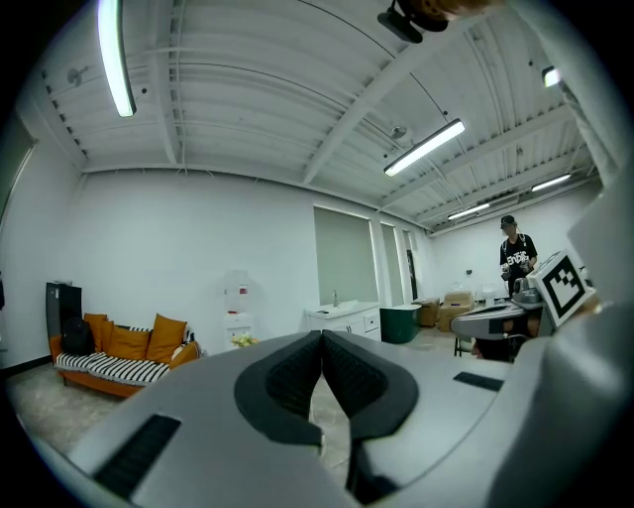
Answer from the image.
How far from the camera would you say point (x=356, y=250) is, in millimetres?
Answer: around 2844 millimetres
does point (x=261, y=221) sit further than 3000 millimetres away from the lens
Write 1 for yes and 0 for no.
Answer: 0
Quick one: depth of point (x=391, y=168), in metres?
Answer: around 1.727 metres
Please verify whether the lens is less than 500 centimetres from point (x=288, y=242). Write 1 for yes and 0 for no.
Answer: 1
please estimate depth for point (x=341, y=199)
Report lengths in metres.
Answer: around 2.844 metres
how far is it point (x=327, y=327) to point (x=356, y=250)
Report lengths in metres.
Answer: around 1.667 metres
